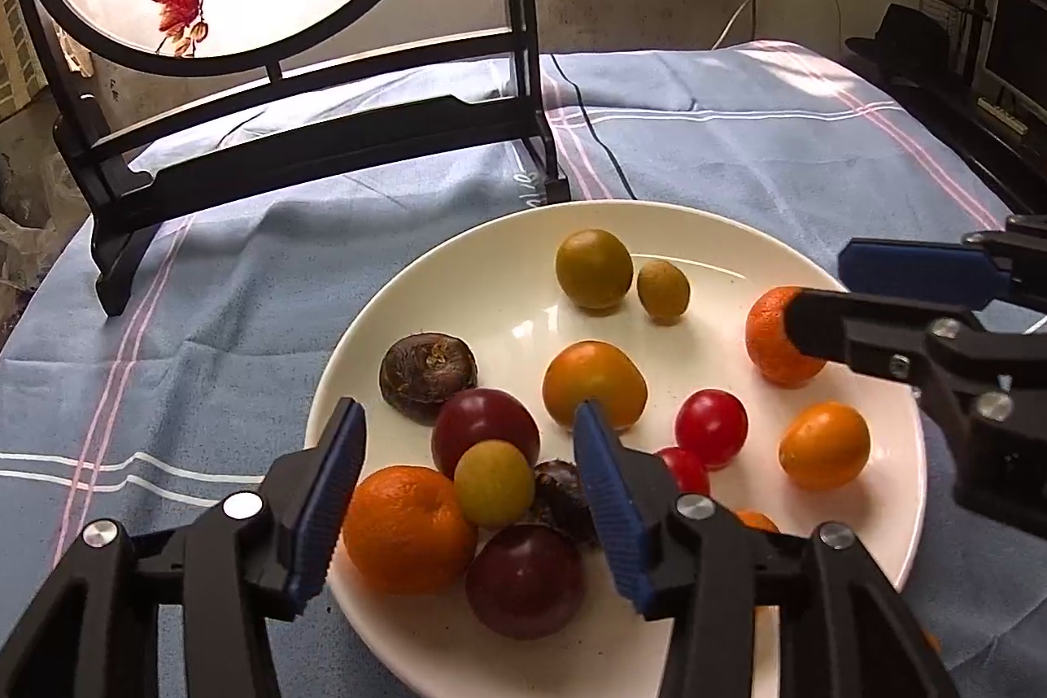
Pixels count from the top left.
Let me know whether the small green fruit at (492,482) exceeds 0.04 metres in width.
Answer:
no
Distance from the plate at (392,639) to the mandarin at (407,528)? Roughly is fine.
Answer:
0.04 metres
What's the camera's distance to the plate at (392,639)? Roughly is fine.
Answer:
0.13 metres
